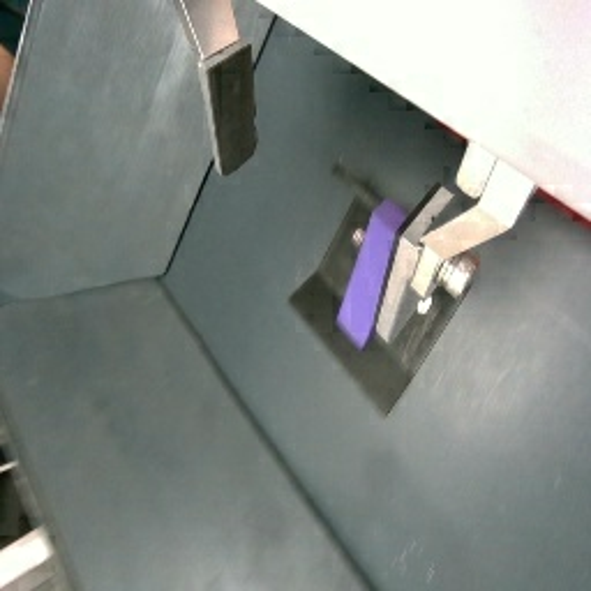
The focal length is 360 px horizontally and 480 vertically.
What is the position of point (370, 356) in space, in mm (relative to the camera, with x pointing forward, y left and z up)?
(326, -74, -42)

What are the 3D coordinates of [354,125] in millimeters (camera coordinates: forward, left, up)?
(351, -64, 124)

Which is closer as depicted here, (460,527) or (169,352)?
(460,527)

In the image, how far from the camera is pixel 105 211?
1.430ft

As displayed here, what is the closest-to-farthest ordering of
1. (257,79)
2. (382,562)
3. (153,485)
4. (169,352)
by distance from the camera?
1. (382,562)
2. (153,485)
3. (257,79)
4. (169,352)

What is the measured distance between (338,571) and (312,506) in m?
0.052

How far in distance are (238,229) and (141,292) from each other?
15.5 cm

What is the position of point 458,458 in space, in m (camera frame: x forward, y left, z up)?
(0.310, -0.147, -0.106)

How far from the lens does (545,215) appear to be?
0.911 feet

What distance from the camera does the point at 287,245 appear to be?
38.9 centimetres

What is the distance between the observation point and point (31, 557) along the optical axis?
0.377 metres

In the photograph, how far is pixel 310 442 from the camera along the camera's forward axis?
14.94 inches

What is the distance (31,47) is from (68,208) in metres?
0.129

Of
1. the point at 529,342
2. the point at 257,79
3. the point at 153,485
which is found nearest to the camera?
the point at 529,342

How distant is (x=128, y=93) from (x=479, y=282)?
38.3 centimetres

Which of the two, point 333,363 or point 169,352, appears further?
point 169,352

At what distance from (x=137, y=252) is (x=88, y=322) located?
0.088m

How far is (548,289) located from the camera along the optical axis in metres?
0.278

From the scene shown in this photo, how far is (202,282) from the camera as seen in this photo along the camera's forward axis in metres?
0.449

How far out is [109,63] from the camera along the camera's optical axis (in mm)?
381

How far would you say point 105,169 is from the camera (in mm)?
419

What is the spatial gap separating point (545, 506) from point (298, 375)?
22.6cm

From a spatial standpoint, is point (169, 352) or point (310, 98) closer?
point (310, 98)
